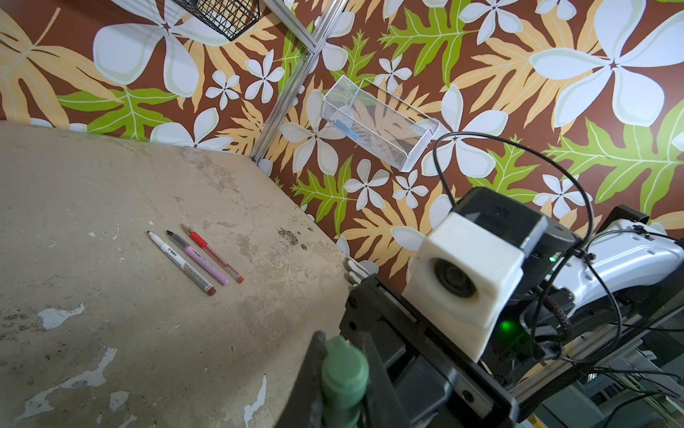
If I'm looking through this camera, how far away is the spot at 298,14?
65.4 centimeters.

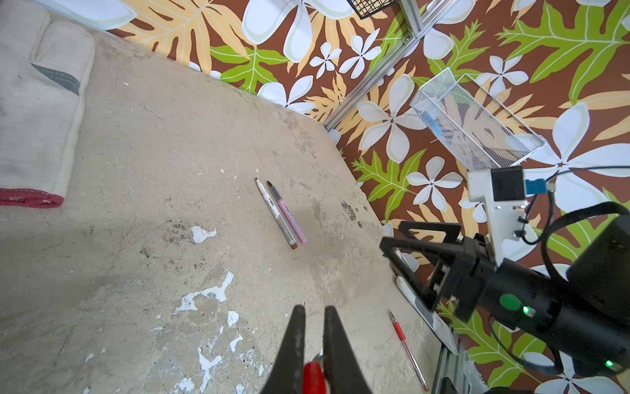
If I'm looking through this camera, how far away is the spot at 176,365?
19.0 centimeters.

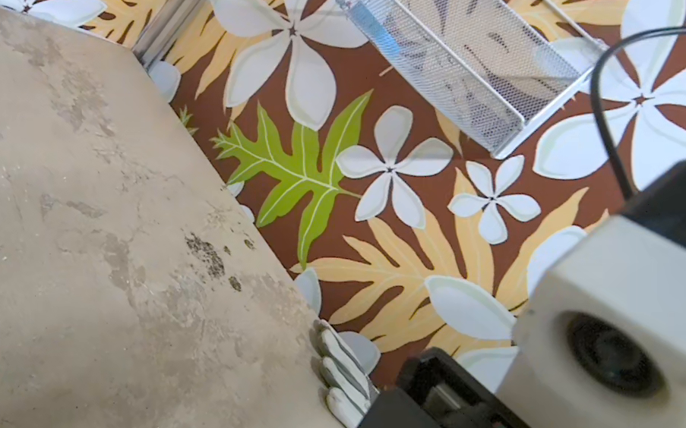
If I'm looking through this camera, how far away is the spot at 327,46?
73.0 centimeters.

